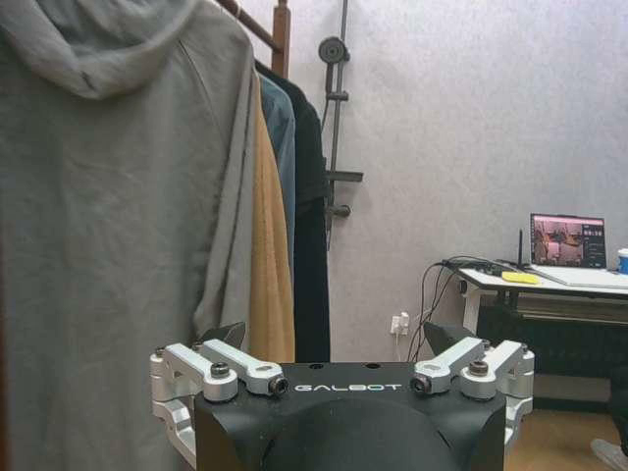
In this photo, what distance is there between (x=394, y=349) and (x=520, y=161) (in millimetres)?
1123

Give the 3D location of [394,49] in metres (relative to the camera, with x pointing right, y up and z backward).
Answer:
(0.372, 0.906, -1.828)

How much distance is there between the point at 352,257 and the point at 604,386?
147.4 cm

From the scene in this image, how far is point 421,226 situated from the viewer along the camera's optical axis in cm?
191.8

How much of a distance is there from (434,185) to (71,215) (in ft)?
5.691

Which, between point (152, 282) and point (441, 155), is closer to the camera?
point (152, 282)

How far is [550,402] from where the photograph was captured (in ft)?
6.624

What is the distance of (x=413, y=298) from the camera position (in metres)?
1.960

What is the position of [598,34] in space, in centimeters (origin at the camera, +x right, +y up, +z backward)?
(131.4, 96.0, -179.5)

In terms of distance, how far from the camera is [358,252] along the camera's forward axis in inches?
76.44

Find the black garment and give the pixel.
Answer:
[310, 236]

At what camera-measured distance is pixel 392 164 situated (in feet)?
6.199

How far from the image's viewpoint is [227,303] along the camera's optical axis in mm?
413

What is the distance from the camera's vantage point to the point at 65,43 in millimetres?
367

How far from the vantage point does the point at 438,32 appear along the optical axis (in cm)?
181.4

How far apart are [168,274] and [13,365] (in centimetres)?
23.4

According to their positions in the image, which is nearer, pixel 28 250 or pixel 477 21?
pixel 28 250

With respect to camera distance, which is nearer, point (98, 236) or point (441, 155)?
point (98, 236)
